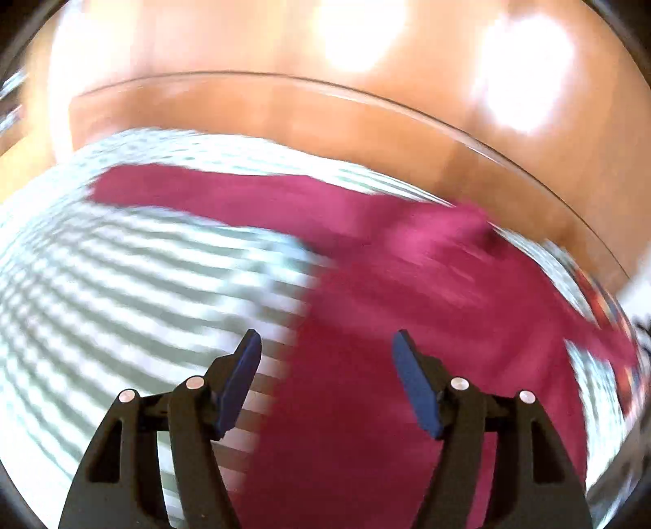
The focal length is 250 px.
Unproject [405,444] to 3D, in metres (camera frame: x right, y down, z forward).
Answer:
(0.053, 0.111, 0.128)

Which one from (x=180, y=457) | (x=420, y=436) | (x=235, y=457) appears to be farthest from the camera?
(x=420, y=436)

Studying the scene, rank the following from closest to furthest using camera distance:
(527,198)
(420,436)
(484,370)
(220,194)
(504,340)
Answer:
(420,436) → (484,370) → (504,340) → (220,194) → (527,198)

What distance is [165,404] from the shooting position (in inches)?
2.56

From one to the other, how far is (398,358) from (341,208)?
0.19 m

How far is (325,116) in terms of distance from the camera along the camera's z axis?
1.377ft

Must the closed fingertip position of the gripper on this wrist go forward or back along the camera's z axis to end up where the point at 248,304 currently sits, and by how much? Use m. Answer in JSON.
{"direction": "forward", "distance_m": 0.046}

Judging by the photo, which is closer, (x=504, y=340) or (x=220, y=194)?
(x=504, y=340)

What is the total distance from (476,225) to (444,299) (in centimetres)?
14.5

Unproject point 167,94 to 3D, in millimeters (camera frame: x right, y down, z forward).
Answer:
(-361, -411, 380)

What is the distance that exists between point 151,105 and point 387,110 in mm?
548

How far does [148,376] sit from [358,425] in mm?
137

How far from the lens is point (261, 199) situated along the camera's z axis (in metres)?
0.26

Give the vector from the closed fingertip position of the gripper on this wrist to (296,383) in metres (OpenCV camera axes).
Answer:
(-0.017, 0.035, 0.016)

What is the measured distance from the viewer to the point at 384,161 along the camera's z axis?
1.545 ft

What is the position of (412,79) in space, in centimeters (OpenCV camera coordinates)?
(16.2, -35.7, 33.9)

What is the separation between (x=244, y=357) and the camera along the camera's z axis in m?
0.09

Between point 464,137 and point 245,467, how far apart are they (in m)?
0.58

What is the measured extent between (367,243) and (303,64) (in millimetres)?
383

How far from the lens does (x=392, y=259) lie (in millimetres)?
236

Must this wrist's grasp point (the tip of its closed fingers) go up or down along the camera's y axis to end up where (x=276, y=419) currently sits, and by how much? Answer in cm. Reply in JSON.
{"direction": "down", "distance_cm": 5.2}

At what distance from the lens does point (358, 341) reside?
175mm

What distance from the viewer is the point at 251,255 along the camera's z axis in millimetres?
219

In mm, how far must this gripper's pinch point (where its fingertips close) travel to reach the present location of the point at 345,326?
53

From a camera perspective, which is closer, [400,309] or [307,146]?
[400,309]

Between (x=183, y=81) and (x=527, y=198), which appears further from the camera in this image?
(x=527, y=198)

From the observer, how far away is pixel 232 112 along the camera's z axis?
1.389 feet
